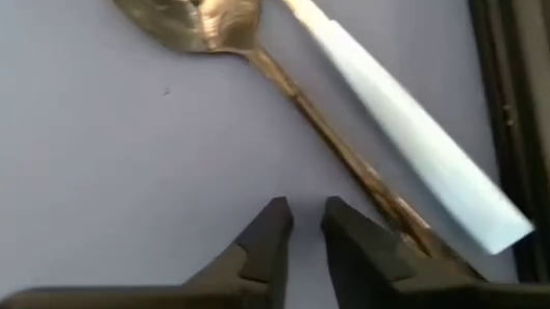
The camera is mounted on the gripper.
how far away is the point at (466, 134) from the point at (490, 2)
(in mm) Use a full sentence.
The Euclidean distance from the point at (490, 2) to the point at (466, 134) measures 37 mm.

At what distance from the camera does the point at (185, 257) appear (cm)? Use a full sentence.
Measured from the camera, the point at (185, 257) is 9.7 cm away.

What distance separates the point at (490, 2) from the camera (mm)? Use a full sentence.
The point at (490, 2) sits 98 mm from the camera.

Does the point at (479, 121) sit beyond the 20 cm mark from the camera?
no

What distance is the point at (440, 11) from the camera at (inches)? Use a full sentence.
The distance from the camera to the point at (440, 11) is 4.0 in.

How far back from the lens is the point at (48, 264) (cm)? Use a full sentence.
Looking through the camera, the point at (48, 264) is about 9.4 cm away.

